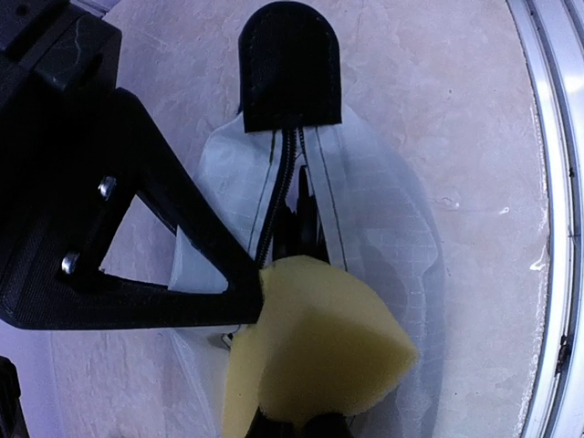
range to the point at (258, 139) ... 107mm.
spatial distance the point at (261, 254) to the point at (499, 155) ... 139mm.
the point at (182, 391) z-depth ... 257mm.
